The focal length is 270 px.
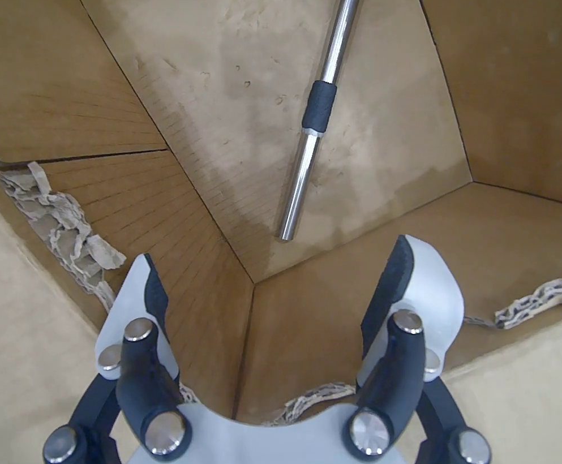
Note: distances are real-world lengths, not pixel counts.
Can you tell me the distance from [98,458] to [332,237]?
0.224 metres

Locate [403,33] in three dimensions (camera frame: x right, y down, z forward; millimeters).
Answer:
(93, -149, 203)

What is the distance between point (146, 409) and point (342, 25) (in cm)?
24.3

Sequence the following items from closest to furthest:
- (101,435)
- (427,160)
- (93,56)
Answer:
(101,435)
(93,56)
(427,160)

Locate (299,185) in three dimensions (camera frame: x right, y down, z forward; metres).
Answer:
(0.013, -0.035, 0.238)

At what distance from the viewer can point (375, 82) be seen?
0.701 ft

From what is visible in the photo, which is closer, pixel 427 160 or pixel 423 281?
pixel 423 281

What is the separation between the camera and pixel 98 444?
67 millimetres

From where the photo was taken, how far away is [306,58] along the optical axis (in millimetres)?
207

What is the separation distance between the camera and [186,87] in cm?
21.3

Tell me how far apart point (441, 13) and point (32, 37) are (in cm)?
26.1

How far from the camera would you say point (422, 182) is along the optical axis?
0.808 feet

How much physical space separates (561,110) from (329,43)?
15.5 cm

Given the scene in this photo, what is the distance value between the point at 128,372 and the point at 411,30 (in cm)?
27.0

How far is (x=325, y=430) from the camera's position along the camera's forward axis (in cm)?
5.9

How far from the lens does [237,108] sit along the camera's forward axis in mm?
219

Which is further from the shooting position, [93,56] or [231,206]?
[231,206]

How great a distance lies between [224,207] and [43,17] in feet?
0.562

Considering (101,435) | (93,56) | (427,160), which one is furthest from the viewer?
(427,160)

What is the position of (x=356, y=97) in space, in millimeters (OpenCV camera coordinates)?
(59, -104, 217)

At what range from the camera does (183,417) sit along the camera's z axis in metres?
0.060

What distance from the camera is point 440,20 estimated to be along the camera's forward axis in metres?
0.196

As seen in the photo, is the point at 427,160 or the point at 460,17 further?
the point at 427,160
